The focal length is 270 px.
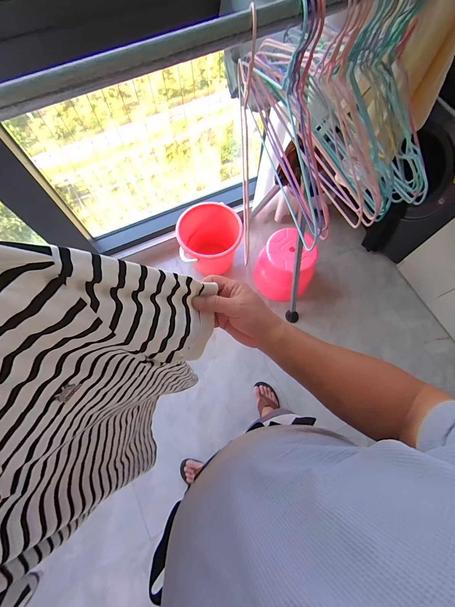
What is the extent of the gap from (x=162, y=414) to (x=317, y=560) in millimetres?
1272

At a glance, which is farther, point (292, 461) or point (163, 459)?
point (163, 459)

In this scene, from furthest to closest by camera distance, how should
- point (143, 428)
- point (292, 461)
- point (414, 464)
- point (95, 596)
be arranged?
point (95, 596), point (143, 428), point (292, 461), point (414, 464)

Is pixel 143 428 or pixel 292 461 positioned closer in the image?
pixel 292 461

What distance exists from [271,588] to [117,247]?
1.610 metres

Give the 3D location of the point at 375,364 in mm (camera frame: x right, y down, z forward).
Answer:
(200, 83, 365)

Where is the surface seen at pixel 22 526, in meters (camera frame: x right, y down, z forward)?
(-0.239, 0.259, 0.313)

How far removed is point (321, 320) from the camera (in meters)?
1.484

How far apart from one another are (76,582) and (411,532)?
1572mm

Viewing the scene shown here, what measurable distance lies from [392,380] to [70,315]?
37.8cm

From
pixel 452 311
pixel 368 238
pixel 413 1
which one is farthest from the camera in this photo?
pixel 368 238

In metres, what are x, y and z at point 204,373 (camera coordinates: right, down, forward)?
(-0.125, 0.376, 1.436)

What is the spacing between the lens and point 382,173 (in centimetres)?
47.0

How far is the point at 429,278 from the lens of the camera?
57.32 inches

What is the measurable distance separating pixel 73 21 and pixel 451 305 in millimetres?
1891

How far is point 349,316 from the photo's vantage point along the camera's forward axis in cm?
145.5

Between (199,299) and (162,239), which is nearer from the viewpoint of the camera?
(199,299)

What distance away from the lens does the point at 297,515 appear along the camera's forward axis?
0.742 ft

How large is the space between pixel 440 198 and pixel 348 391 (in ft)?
4.296

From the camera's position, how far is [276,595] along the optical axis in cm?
18.2

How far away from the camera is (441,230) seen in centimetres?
130.3

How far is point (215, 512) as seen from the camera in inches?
11.17

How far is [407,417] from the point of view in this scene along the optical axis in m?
0.326
